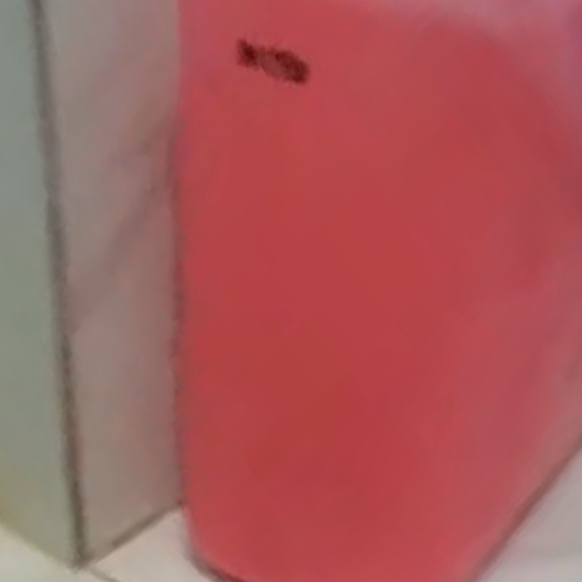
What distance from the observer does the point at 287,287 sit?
622 millimetres

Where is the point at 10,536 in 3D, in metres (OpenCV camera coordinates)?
(-0.161, 0.142, 0.755)

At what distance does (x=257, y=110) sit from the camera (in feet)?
1.90

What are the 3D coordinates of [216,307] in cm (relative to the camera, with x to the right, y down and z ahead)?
(-3.7, 0.9, 64.8)

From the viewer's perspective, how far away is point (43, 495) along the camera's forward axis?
28.78 inches

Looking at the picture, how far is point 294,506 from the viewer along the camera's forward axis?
0.68 m

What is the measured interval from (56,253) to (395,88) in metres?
0.20

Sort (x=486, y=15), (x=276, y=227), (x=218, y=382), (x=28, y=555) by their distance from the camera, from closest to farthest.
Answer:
(x=486, y=15) < (x=276, y=227) < (x=218, y=382) < (x=28, y=555)

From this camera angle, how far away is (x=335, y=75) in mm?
549

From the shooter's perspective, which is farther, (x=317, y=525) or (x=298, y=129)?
(x=317, y=525)

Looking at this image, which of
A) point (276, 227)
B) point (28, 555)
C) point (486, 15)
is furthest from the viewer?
point (28, 555)

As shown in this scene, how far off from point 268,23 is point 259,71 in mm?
23

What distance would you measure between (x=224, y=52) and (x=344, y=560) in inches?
10.95

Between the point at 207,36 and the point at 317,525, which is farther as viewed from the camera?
the point at 317,525

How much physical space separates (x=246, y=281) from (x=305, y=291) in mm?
31

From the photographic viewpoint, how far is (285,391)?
25.68 inches

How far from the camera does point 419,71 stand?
538mm

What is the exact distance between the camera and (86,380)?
697 mm

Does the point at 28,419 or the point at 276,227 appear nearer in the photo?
the point at 276,227

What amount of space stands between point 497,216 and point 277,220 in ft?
0.34

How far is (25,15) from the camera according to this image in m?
0.59

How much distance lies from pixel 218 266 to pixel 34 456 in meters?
0.17

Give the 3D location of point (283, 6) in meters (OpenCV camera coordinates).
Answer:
(-0.003, -0.119, 0.545)
